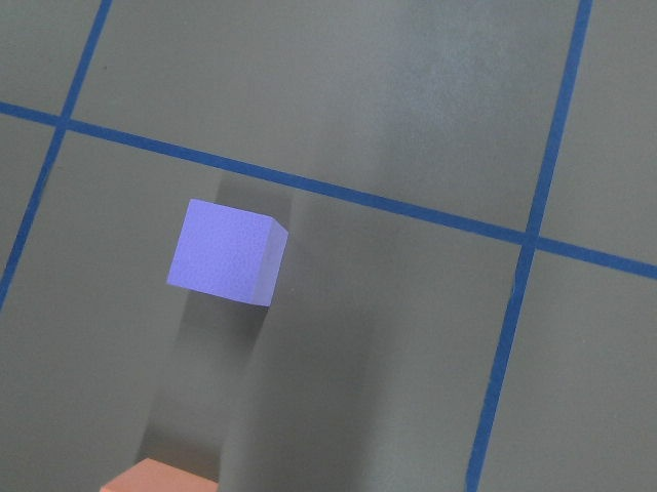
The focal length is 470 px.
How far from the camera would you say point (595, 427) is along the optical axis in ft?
1.12

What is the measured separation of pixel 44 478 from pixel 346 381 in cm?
25.2

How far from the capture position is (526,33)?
1.267ft

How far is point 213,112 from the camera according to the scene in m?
0.40

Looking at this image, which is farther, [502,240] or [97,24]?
[97,24]

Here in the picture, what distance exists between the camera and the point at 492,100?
381 millimetres

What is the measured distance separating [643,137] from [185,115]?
37.0cm

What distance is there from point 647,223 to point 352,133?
0.24 metres

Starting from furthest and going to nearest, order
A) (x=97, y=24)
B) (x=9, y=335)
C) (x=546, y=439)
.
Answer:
(x=97, y=24) → (x=9, y=335) → (x=546, y=439)

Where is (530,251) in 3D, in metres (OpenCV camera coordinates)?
(0.154, 0.006, 0.363)

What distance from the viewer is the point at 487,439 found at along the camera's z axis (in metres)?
0.35

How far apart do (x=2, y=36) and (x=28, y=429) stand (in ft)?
1.15

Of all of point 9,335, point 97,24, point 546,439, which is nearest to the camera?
point 546,439

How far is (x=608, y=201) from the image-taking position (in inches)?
14.26

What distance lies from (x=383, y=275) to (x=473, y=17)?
22.7 centimetres

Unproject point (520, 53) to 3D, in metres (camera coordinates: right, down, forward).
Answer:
(0.156, -0.155, 0.384)

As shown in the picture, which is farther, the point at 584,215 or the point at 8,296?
the point at 8,296

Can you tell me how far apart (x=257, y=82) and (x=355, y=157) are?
0.11m

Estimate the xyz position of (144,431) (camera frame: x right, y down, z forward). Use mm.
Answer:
(-145, 147, 371)

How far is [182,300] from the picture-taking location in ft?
1.26

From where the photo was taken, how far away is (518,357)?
0.35 m

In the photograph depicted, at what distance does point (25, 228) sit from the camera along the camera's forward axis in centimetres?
40.4

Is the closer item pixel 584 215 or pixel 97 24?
pixel 584 215
